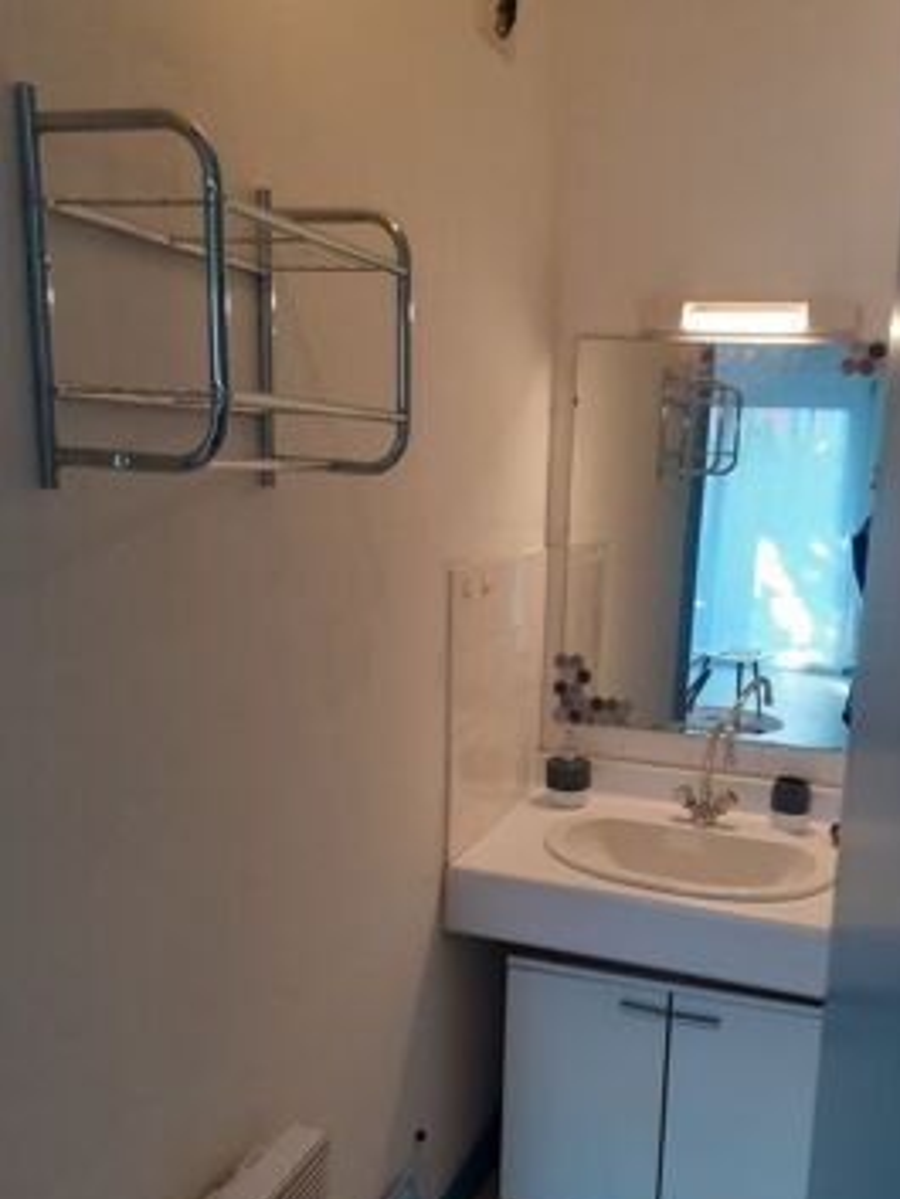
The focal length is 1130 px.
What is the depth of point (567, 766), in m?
2.40
